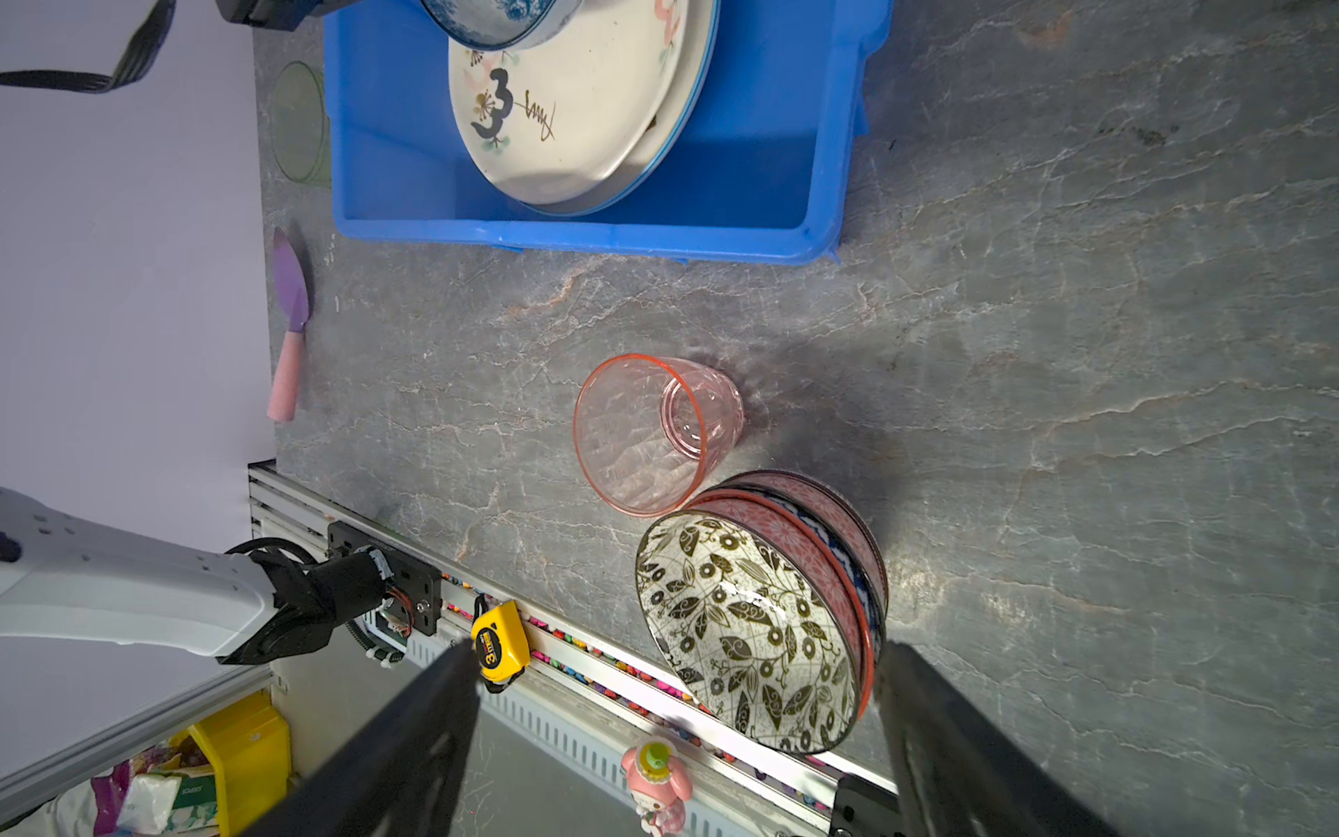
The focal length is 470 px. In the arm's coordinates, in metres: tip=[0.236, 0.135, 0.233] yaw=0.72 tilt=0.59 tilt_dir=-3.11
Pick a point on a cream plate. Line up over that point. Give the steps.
Cream plate: at (555, 106)
Going straight down, the gripper lands at: (839, 454)
Offset right in the picture ≈ -0.185 m
Offset up in the picture ≈ 0.214 m
Picture right, in the arm's axes = (cos(yaw), sin(yaw)) = (cos(0.72), sin(0.72)) = (0.752, 0.659)
Picture up, in the arm's axes = (-sin(yaw), cos(yaw)) = (-0.659, 0.752)
Move = offset right × picture right + offset up × picture up = -0.185 × (0.752, 0.659) + 0.214 × (-0.659, 0.752) = (-0.280, 0.039) m
Goal = tip + move = (0.236, 0.135) + (-0.280, 0.039) = (-0.044, 0.174) m
Distance to move = √((-0.280)² + 0.039²) = 0.283 m
Lined up to begin with (within 0.02 m)? 0.283 ≥ 0.02, so no
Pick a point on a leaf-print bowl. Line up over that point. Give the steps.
Leaf-print bowl: at (746, 632)
Going straight down, the gripper lands at: (839, 454)
Offset right in the picture ≈ -0.038 m
Offset up in the picture ≈ -0.088 m
Picture right, in the arm's axes = (cos(yaw), sin(yaw)) = (cos(0.72), sin(0.72)) = (0.752, 0.659)
Picture up, in the arm's axes = (-sin(yaw), cos(yaw)) = (-0.659, 0.752)
Move = offset right × picture right + offset up × picture up = -0.038 × (0.752, 0.659) + (-0.088) × (-0.659, 0.752) = (0.029, -0.091) m
Goal = tip + move = (0.236, 0.135) + (0.029, -0.091) = (0.265, 0.044) m
Distance to move = √(0.029² + (-0.091)²) = 0.096 m
Lined up to begin with (within 0.02 m)? 0.096 ≥ 0.02, so no
